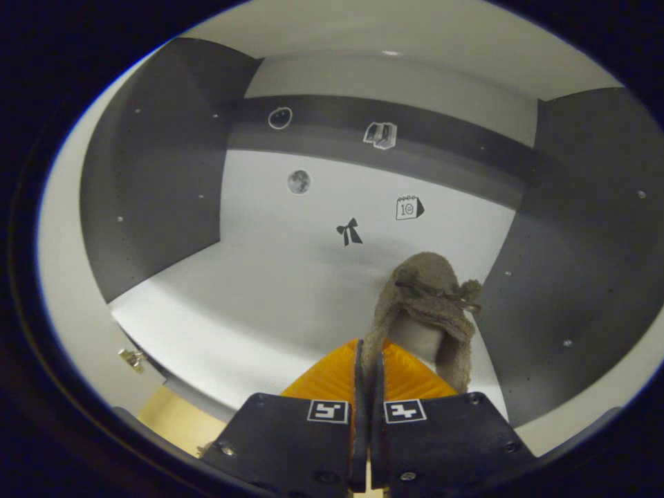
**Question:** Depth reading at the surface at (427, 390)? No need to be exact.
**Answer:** 8 cm

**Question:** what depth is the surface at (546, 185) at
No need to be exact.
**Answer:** 17 cm

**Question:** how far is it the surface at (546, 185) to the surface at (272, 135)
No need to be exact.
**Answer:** 42 cm

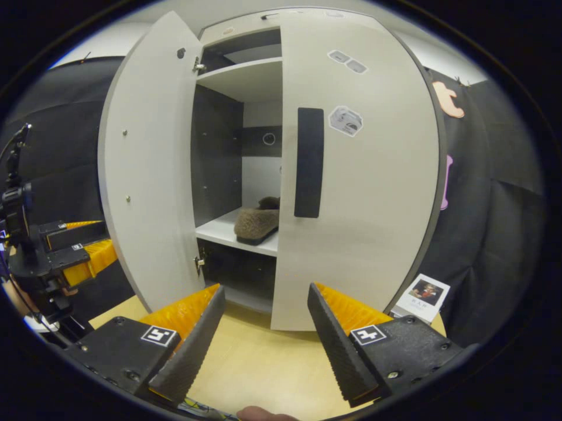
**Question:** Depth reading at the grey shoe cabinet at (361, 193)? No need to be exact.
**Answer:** 27 cm

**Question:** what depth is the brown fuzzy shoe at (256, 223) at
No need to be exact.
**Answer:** 44 cm

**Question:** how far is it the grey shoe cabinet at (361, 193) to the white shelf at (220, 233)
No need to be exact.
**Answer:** 40 cm

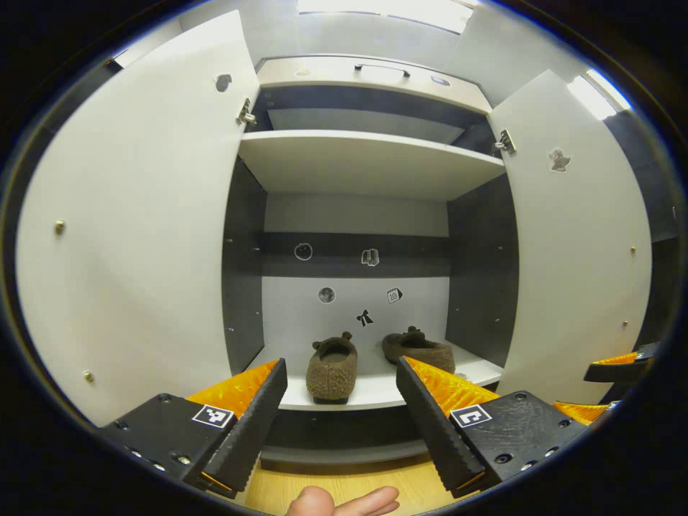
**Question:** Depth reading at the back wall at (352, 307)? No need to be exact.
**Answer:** 55 cm

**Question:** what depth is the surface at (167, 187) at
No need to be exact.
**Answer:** 14 cm

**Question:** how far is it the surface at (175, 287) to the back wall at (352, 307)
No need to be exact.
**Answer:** 43 cm

